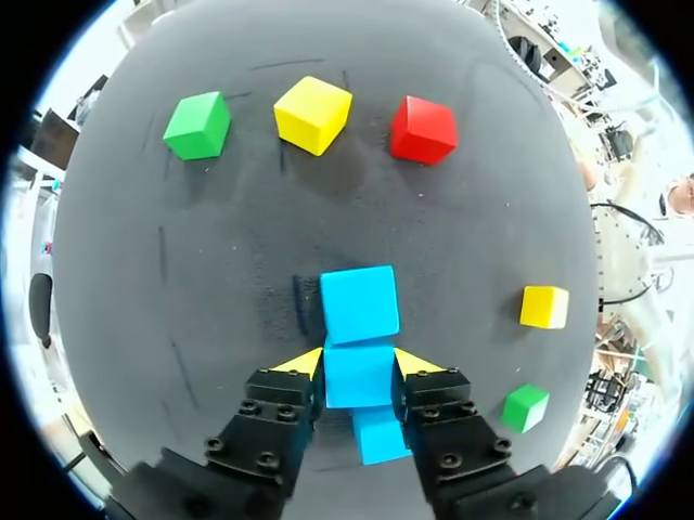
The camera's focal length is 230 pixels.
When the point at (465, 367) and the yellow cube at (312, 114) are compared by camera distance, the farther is the point at (465, 367).
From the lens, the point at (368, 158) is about 12.7 cm away.
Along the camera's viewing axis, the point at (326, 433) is 11.4 cm out.
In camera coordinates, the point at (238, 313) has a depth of 11.0 cm.
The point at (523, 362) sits 14.4 cm from the camera.
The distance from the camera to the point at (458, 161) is 14.0 cm.
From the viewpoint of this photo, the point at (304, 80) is 9.2 cm away.
